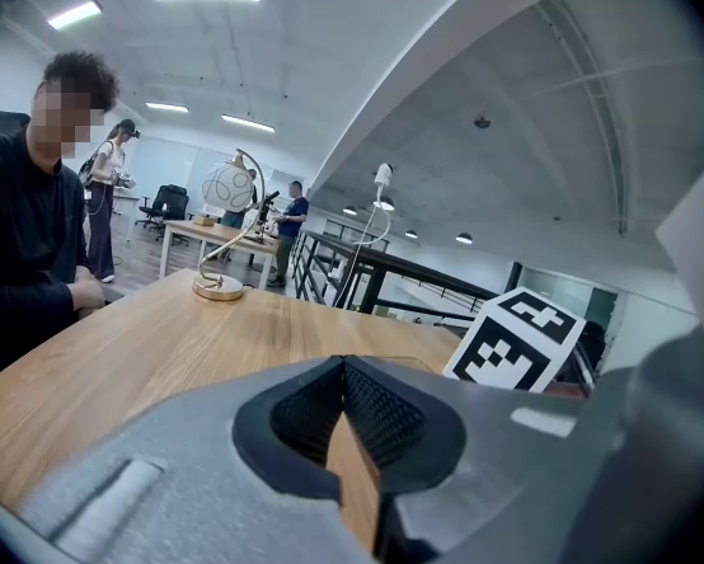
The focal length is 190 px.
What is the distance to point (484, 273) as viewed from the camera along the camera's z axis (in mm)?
5546

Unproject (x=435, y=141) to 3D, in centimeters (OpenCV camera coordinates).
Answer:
(163.6, -265.5, 297.9)

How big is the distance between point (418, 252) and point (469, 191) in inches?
131.09

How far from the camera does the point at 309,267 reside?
6.705ft

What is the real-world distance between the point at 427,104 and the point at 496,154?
1.604m

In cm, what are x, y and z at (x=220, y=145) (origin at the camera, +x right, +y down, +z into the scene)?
(-328.1, -335.8, 348.8)

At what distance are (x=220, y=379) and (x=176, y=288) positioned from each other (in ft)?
1.124

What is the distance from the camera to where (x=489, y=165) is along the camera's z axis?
3004mm

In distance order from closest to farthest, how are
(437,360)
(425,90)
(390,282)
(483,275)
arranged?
(437,360), (425,90), (483,275), (390,282)

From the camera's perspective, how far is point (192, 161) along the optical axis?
11.097 feet

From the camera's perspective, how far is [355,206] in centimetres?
657.6

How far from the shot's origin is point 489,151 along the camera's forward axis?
2636 mm

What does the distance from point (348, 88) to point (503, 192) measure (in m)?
4.082

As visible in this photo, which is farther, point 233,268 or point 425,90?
point 233,268

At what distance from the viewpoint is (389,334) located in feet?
2.155

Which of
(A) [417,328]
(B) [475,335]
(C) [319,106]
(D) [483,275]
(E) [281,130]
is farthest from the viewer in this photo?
(D) [483,275]

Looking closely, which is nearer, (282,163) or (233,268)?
(233,268)

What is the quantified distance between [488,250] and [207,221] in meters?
7.239

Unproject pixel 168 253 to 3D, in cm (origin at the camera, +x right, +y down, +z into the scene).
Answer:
(-155.5, -20.8, 123.1)

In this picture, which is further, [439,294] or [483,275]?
[439,294]

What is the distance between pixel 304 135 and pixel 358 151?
4.808 ft

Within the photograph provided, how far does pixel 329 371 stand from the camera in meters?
0.097

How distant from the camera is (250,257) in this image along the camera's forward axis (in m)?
3.481
